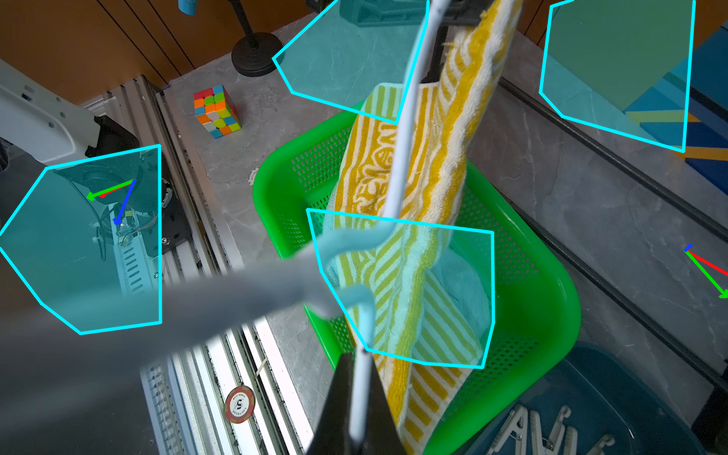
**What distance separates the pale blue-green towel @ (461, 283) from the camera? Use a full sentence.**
The distance between the camera and the pale blue-green towel @ (461, 283) comes out to 35 centimetres.

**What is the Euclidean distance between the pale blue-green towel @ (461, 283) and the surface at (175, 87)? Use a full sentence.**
Taking depth into account, the pale blue-green towel @ (461, 283) and the surface at (175, 87) are 67 centimetres apart.

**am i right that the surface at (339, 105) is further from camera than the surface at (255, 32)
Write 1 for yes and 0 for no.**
0

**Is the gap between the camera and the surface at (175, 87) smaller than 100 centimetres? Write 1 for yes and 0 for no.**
1

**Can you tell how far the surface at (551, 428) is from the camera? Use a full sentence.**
From where the picture was taken, the surface at (551, 428) is about 31 centimetres away.

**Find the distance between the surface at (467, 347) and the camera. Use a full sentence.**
The surface at (467, 347) has a depth from the camera of 20 centimetres.

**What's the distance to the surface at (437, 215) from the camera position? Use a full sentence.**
Seen from the camera, the surface at (437, 215) lies at a depth of 16 centimetres.

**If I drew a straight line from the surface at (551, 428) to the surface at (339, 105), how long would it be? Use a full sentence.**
Measured point to point, the surface at (551, 428) and the surface at (339, 105) are 56 centimetres apart.

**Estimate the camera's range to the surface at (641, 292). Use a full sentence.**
From where the picture was taken, the surface at (641, 292) is about 36 centimetres away.

